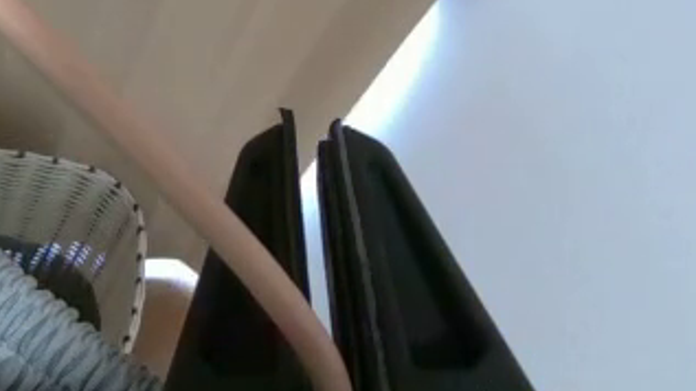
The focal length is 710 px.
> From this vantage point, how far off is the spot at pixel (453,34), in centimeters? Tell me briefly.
The depth of the spot at pixel (453,34) is 89.8 centimetres.
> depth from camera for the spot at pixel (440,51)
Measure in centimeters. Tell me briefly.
Seen from the camera, the spot at pixel (440,51) lies at a depth of 91.5 centimetres.
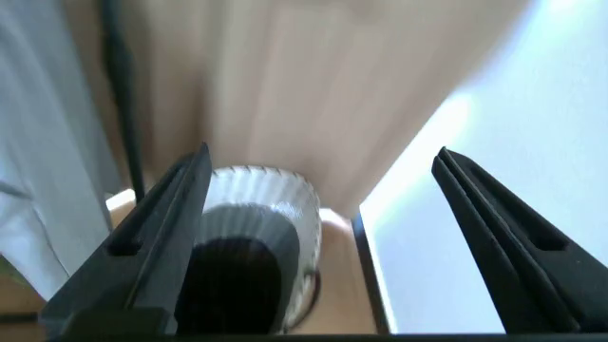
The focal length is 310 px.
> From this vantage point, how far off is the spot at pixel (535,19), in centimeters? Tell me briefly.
The depth of the spot at pixel (535,19) is 62.2 centimetres.
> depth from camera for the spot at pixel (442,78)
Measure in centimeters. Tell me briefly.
Seen from the camera, the spot at pixel (442,78) lies at a depth of 77.8 centimetres.
